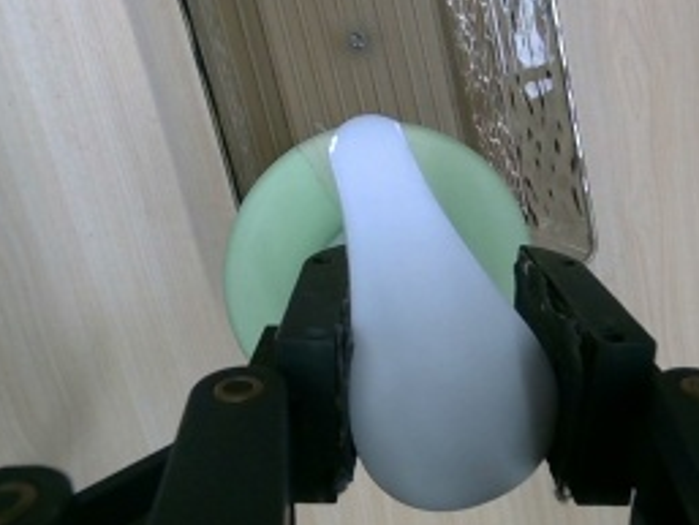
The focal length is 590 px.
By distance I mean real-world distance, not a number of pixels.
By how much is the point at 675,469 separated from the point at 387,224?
0.216 ft

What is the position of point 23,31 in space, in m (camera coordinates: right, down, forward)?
(-0.162, -0.115, 0.302)

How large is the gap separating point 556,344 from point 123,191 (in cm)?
28.3

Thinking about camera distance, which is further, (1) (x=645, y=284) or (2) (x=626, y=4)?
(1) (x=645, y=284)

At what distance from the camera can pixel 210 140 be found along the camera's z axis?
320 millimetres

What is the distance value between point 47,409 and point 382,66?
0.263m

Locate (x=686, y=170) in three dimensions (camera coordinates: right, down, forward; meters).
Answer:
(0.207, -0.057, 0.348)

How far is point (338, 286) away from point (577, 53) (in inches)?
11.81

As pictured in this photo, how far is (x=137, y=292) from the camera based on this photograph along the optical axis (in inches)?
13.00

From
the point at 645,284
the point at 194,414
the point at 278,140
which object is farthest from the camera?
the point at 645,284

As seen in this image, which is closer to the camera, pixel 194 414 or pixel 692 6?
pixel 194 414

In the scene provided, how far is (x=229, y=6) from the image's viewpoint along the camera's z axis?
0.306 metres

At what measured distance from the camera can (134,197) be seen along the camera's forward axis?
32.1 centimetres

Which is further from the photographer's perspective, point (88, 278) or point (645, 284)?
point (645, 284)

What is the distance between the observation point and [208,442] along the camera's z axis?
0.063 m

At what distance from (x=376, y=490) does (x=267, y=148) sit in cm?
21.7

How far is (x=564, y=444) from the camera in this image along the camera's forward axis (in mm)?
81

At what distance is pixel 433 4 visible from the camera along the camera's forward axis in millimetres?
315

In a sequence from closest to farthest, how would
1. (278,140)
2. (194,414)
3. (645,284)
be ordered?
1. (194,414)
2. (278,140)
3. (645,284)

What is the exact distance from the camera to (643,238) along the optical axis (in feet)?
1.159

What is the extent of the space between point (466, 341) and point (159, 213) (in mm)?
270

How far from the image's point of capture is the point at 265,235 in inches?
6.76

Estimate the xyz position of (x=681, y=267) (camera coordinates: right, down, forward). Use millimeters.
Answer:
(210, 3, 359)
